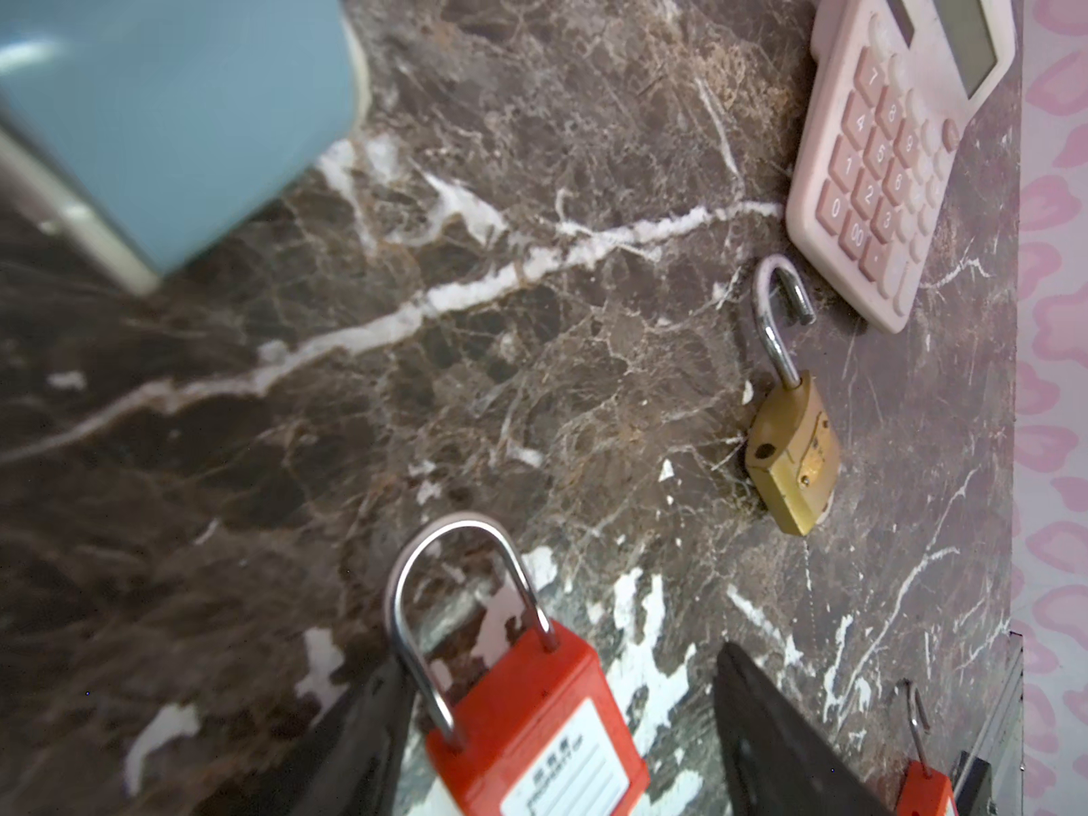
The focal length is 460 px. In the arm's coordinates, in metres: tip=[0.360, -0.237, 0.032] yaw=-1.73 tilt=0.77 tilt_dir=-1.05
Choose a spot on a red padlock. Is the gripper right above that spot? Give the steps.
Red padlock: at (537, 728)
Where the gripper would land: (496, 627)
Error right in the image: about -0.002 m
Error up in the image: about -0.012 m
Image right, in the arm's axes = (cos(yaw), sin(yaw)) = (cos(-1.73), sin(-1.73)) = (-0.159, -0.987)
Image up, in the arm's axes = (-sin(yaw), cos(yaw)) = (0.987, -0.159)
Move = error right * image right + error up * image up = -0.002 * (-0.159, -0.987) + (-0.012) * (0.987, -0.159) = (-0.012, 0.004) m
Target = tip + move = (0.360, -0.237) + (-0.012, 0.004) = (0.348, -0.233) m
Distance to move = sqrt((-0.012)^2 + 0.004^2) = 0.013 m
Lined up (within 0.02 m)? 0.013 < 0.02, so yes
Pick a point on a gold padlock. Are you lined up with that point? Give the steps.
Gold padlock: at (795, 453)
Where the gripper would land: (496, 627)
Error right in the image: about 0.112 m
Error up in the image: about 0.035 m
Image right, in the arm's axes = (cos(yaw), sin(yaw)) = (cos(-1.73), sin(-1.73)) = (-0.159, -0.987)
Image up, in the arm's axes = (-sin(yaw), cos(yaw)) = (0.987, -0.159)
Move = error right * image right + error up * image up = 0.112 * (-0.159, -0.987) + 0.035 * (0.987, -0.159) = (0.017, -0.116) m
Target = tip + move = (0.360, -0.237) + (0.017, -0.116) = (0.377, -0.353) m
Distance to move = sqrt(0.017^2 + (-0.116)^2) = 0.117 m
Lined up (within 0.02 m)? 0.117 >= 0.02, so no
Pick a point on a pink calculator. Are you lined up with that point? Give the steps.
Pink calculator: at (891, 155)
Where the gripper would land: (496, 627)
Error right in the image: about 0.179 m
Error up in the image: about 0.152 m
Image right, in the arm's axes = (cos(yaw), sin(yaw)) = (cos(-1.73), sin(-1.73)) = (-0.159, -0.987)
Image up, in the arm's axes = (-sin(yaw), cos(yaw)) = (0.987, -0.159)
Move = error right * image right + error up * image up = 0.179 * (-0.159, -0.987) + 0.152 * (0.987, -0.159) = (0.122, -0.201) m
Target = tip + move = (0.360, -0.237) + (0.122, -0.201) = (0.482, -0.438) m
Distance to move = sqrt(0.122^2 + (-0.201)^2) = 0.235 m
Lined up (within 0.02 m)? 0.235 >= 0.02, so no
